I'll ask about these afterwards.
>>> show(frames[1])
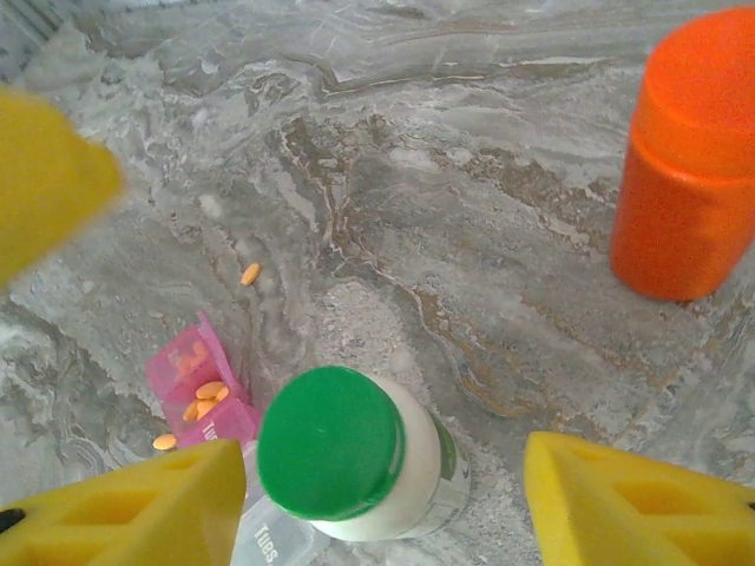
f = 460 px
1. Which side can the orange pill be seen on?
Left.
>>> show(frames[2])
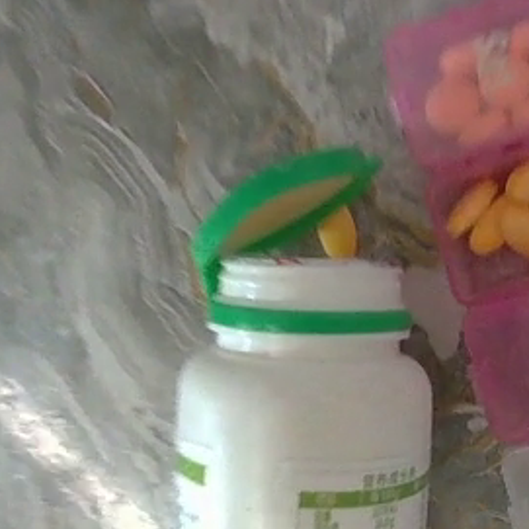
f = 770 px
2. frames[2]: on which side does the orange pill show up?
Right.
